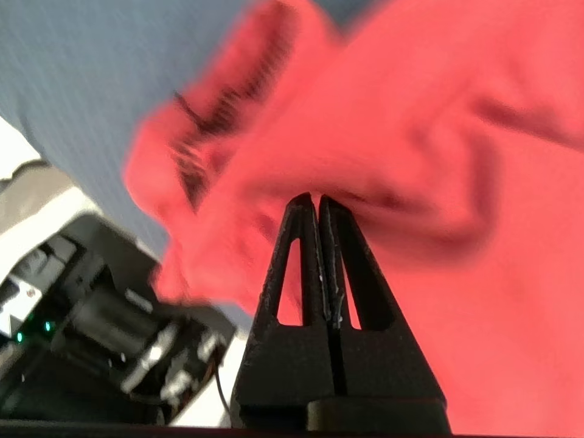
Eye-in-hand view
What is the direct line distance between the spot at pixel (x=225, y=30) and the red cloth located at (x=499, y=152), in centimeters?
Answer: 10.8 cm.
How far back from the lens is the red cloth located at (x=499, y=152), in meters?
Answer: 0.141 m.
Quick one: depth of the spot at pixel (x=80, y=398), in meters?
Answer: 0.377 m.
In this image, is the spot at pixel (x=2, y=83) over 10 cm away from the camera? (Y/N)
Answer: Y.
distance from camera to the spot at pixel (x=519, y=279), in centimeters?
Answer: 15.5 cm.
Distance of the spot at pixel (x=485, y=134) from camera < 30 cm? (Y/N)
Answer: Y.
